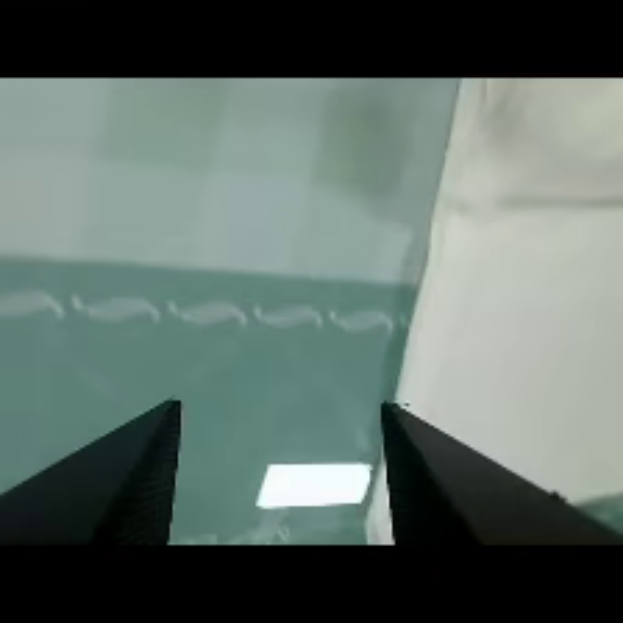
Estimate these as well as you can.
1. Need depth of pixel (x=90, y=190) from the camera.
23.4 centimetres.
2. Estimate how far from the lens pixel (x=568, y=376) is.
35.2 centimetres.
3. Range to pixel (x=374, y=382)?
30.5 centimetres.
